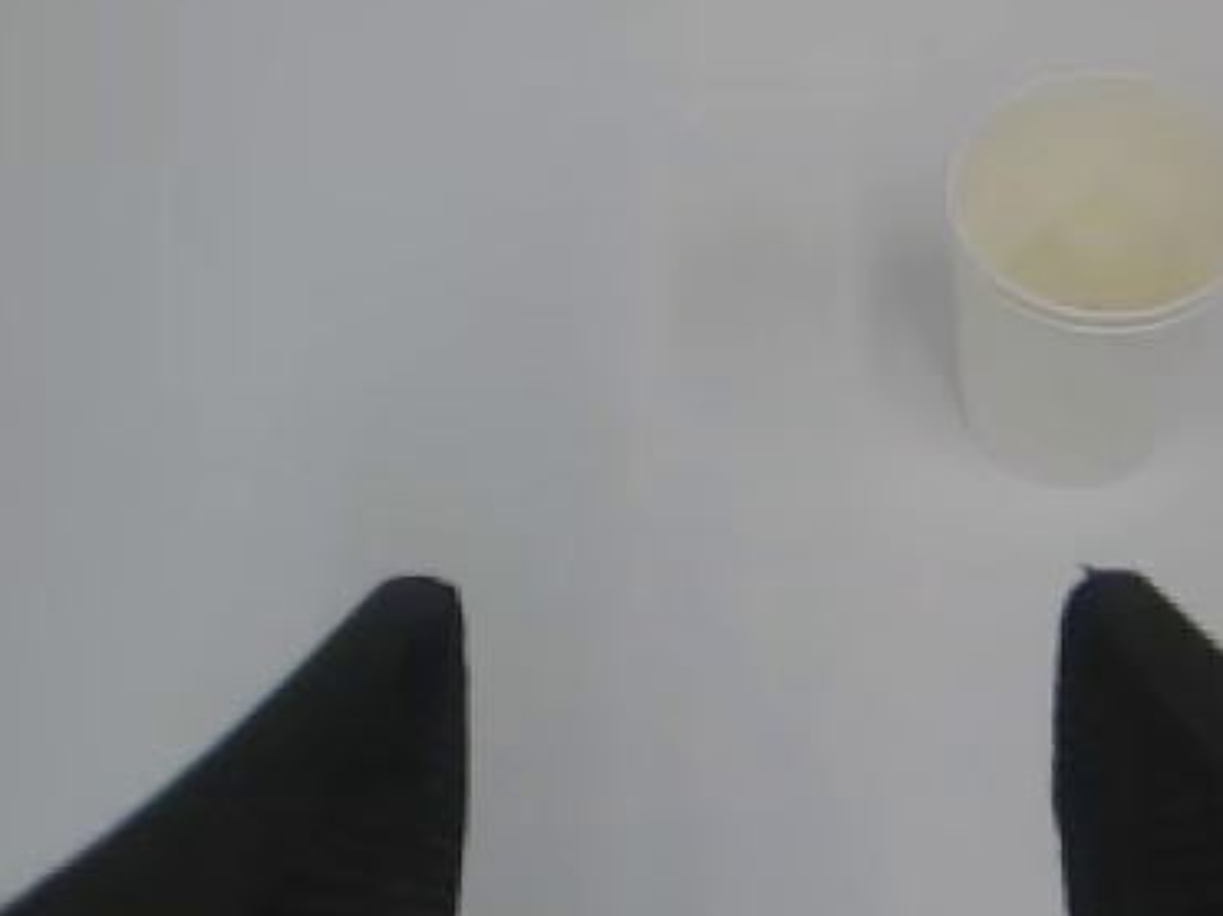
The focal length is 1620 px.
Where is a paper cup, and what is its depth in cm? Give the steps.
Pixel: (1109, 199)
Edges: (983, 441), (1164, 85)
Apparent size = sqrt((1164 - 983)^2 + (441 - 85)^2) = 399 px
Real size ≈ 9.7 cm
Distance from the camera = focal length * real size / apparent size = 1620 * 9.7 / 399 = 39.4 cm
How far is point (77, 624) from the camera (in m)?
0.403
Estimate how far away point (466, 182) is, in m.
0.491
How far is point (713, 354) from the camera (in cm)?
44.7
